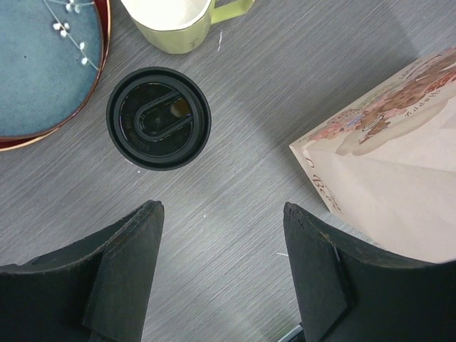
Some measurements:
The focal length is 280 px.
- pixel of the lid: column 158, row 118
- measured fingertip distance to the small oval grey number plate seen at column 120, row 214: Small oval grey number plate not found
